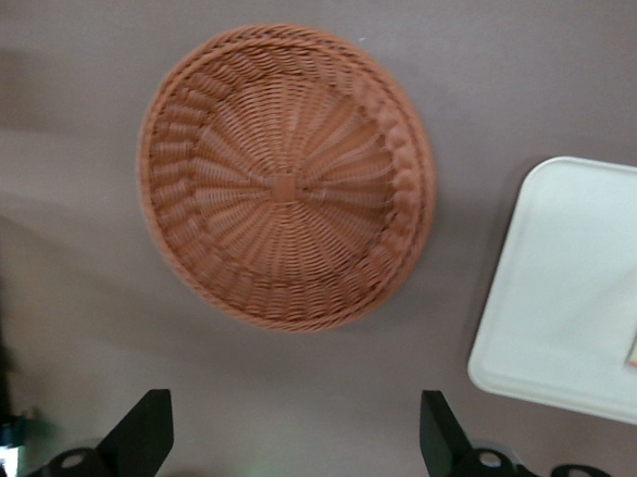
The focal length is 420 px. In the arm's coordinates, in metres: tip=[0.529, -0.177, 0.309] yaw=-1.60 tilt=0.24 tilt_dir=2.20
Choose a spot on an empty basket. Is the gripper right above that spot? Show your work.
Empty basket: pixel (286, 177)
Spot straight below the gripper: (370, 225)
Offset right in the image: about -0.087 m
Offset up in the image: about 0.047 m
Image right, in the arm's axes = (cos(yaw), sin(yaw)) = (cos(-1.60), sin(-1.60)) = (-0.029, -1.000)
Image up, in the arm's axes = (-sin(yaw), cos(yaw)) = (1.000, -0.029)
Move = offset right * image right + offset up * image up = -0.087 * (-0.029, -1.000) + 0.047 * (1.000, -0.029) = (0.050, 0.086) m
Goal = tip + move = (0.529, -0.177) + (0.050, 0.086) = (0.579, -0.091) m
Length of the move = sqrt(0.050^2 + 0.086^2) = 0.099 m
Lined up (within 0.02 m)? 0.099 >= 0.02, so no
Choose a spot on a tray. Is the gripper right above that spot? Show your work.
Tray: pixel (578, 287)
Spot straight below the gripper: (370, 225)
Offset right in the image: about 0.215 m
Offset up in the image: about -0.062 m
Image right, in the arm's axes = (cos(yaw), sin(yaw)) = (cos(-1.60), sin(-1.60)) = (-0.029, -1.000)
Image up, in the arm's axes = (-sin(yaw), cos(yaw)) = (1.000, -0.029)
Move = offset right * image right + offset up * image up = 0.215 * (-0.029, -1.000) + (-0.062) * (1.000, -0.029) = (-0.068, -0.213) m
Goal = tip + move = (0.529, -0.177) + (-0.068, -0.213) = (0.461, -0.390) m
Length of the move = sqrt((-0.068)^2 + (-0.213)^2) = 0.224 m
Lined up (within 0.02 m)? 0.224 >= 0.02, so no
